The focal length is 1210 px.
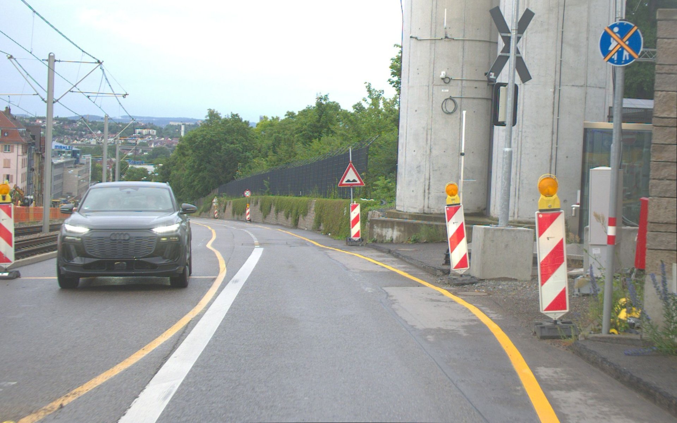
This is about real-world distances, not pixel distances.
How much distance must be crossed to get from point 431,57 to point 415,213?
460 cm

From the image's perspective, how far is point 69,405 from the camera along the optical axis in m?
8.46

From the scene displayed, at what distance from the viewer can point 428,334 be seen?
12.7m

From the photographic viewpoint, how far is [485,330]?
13.2 m

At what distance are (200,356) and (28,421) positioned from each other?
316 centimetres

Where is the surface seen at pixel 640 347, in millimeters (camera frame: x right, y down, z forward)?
(2775, 1274, 11024)

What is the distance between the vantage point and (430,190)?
35.9 meters

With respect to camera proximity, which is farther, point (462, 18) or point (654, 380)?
point (462, 18)

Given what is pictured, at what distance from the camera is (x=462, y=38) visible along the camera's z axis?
116 feet

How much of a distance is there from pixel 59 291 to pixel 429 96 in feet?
65.9

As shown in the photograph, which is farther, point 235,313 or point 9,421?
point 235,313

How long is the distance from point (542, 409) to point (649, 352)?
2.85 metres

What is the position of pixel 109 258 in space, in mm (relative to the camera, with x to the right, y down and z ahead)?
(-3352, 749, 17878)

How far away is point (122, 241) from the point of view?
1794 cm

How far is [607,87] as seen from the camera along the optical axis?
32773mm

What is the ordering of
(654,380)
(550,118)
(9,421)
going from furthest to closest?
(550,118) → (654,380) → (9,421)

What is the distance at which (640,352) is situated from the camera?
1086 centimetres

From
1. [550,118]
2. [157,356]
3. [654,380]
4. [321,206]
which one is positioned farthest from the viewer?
[321,206]

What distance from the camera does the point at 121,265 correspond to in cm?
1807

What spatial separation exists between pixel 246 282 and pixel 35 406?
36.6ft

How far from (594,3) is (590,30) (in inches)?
29.2

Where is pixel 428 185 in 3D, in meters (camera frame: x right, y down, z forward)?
(2.74, -0.63, 35.88)

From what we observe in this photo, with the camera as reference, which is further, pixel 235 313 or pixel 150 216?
pixel 150 216
